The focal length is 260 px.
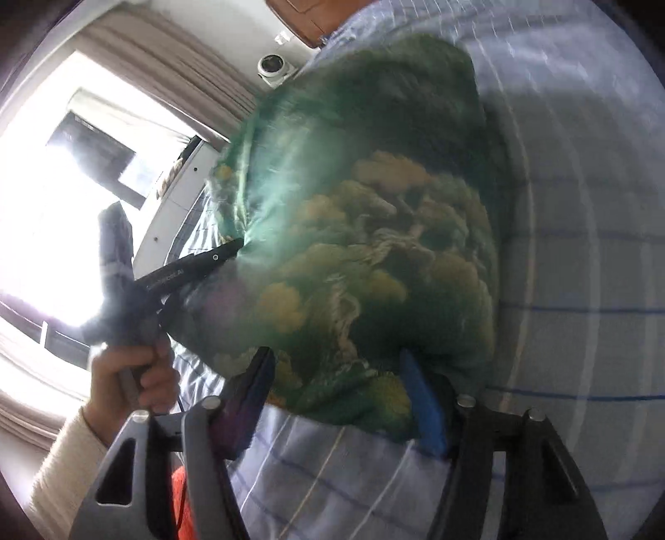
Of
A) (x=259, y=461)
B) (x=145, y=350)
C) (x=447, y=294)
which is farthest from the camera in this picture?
(x=259, y=461)

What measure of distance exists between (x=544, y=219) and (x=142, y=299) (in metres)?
0.265

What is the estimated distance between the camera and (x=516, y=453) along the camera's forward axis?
0.053m

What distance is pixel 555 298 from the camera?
95 millimetres

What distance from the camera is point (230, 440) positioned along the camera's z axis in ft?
0.210

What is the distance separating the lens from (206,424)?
63 millimetres

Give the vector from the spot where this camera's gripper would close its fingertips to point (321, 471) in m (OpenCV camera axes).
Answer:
(-0.010, 0.092, 0.018)

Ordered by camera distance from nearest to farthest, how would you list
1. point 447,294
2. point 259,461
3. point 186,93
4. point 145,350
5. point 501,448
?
point 501,448 → point 447,294 → point 145,350 → point 259,461 → point 186,93

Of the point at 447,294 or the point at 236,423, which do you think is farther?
the point at 447,294

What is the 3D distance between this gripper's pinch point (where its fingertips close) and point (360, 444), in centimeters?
6.7

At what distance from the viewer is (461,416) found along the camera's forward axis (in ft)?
0.222

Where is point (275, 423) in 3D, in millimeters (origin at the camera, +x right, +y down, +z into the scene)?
(-49, 112, 187)

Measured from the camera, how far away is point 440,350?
0.102m

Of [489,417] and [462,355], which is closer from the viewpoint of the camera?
[489,417]

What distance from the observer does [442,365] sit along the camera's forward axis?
0.342 feet

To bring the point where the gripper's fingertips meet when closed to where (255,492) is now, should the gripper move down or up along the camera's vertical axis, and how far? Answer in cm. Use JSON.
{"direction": "down", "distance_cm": 14.1}

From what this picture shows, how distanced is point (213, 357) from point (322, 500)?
12.6cm

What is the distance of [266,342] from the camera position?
0.123 meters

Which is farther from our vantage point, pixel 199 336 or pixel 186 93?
pixel 186 93

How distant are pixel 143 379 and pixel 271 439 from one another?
0.373ft

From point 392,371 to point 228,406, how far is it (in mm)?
70

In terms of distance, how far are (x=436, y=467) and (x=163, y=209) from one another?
198.7 centimetres

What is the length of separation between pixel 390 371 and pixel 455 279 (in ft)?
0.161

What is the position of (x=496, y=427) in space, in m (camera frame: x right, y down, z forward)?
(0.052, 0.045, 0.062)

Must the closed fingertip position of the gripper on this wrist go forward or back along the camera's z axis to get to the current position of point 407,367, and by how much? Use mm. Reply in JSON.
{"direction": "back", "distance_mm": 32}

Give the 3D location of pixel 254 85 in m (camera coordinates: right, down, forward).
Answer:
(-0.677, -1.730, 1.613)

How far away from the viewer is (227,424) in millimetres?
67
